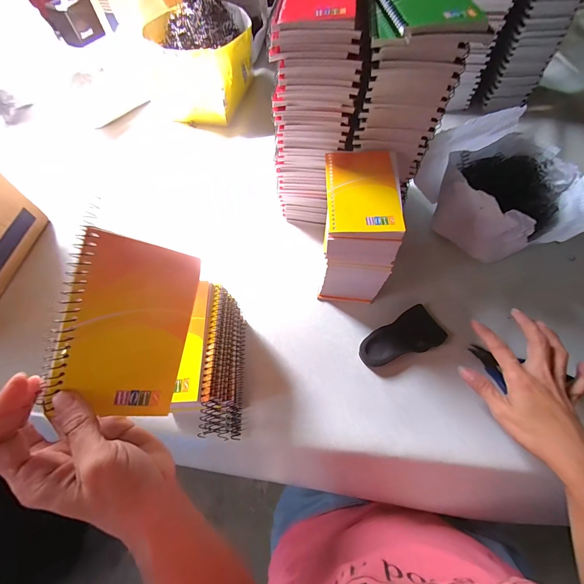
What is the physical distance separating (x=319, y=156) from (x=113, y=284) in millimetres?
307

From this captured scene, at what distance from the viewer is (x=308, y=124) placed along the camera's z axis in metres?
0.364

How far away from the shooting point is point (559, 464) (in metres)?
0.270

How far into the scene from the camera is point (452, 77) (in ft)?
0.988

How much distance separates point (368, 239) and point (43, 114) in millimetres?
859

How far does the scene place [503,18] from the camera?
0.521 metres

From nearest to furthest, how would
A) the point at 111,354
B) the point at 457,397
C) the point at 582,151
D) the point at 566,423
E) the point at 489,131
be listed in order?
the point at 111,354, the point at 566,423, the point at 457,397, the point at 489,131, the point at 582,151

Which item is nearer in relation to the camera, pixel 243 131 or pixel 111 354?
pixel 111 354

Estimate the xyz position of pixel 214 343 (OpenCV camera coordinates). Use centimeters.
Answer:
(-8.2, 5.4, 31.2)

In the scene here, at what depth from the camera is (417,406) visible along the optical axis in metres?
0.370

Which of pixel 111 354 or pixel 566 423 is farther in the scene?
pixel 566 423

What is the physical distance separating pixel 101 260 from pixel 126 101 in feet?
2.330

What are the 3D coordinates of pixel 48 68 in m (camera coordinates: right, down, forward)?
(-0.587, -0.540, 0.715)

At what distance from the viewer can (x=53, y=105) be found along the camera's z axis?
2.340ft

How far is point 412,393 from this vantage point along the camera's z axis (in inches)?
14.92

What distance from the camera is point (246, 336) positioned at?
0.425 meters

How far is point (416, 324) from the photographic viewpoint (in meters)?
0.416

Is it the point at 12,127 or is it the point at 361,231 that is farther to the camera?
the point at 12,127

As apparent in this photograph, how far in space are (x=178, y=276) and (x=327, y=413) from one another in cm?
25.9

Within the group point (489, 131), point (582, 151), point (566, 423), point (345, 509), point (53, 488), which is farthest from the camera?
point (582, 151)

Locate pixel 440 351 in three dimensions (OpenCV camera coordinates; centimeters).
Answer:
(20.3, 8.1, 40.5)

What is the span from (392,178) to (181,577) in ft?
1.394
